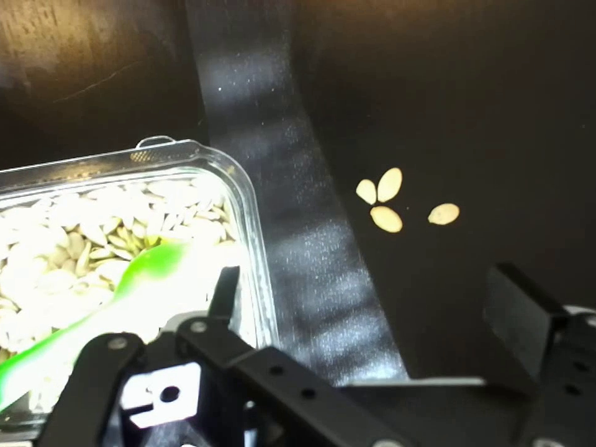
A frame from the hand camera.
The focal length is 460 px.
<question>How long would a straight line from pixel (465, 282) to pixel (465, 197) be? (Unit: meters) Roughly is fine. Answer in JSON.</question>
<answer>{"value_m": 0.06}</answer>
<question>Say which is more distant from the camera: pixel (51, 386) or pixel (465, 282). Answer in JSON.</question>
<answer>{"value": "pixel (465, 282)"}</answer>
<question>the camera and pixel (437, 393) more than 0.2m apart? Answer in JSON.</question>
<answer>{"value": false}</answer>
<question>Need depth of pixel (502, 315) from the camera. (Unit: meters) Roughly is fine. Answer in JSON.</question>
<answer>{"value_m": 0.15}</answer>
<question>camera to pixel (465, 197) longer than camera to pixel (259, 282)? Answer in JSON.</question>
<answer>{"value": true}</answer>
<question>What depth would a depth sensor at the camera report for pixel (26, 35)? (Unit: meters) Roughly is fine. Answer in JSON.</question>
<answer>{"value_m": 0.26}</answer>
